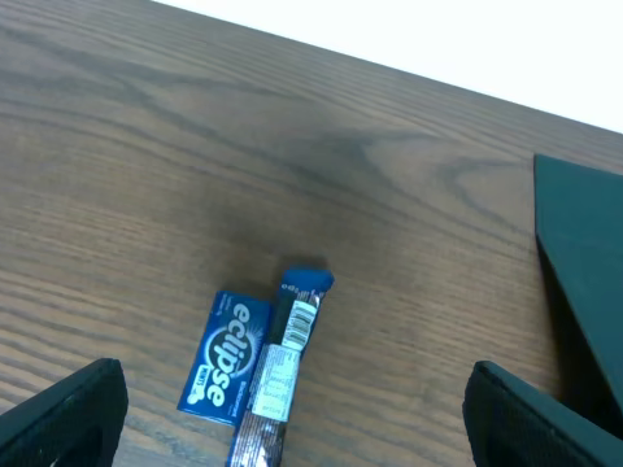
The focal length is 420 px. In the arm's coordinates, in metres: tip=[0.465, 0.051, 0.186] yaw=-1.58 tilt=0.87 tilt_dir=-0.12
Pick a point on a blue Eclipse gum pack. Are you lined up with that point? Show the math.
Blue Eclipse gum pack: at (216, 391)
Spot straight below the gripper: (252, 403)
Offset right in the image ≈ -0.022 m
Offset up in the image ≈ 0.007 m
Image right, in the arm's axes = (cos(yaw), sin(yaw)) = (cos(-1.58), sin(-1.58)) = (-0.009, -1.000)
Image up, in the arm's axes = (-sin(yaw), cos(yaw)) = (1.000, -0.009)
Move = offset right · image right + offset up · image up = -0.022 · (-0.009, -1.000) + 0.007 · (1.000, -0.009) = (0.007, 0.022) m
Goal = tip + move = (0.465, 0.051) + (0.007, 0.022) = (0.472, 0.073) m
Length of the move = √(0.007² + 0.022²) = 0.023 m
Lined up (within 0.02 m)? 0.023 ≥ 0.02, so no
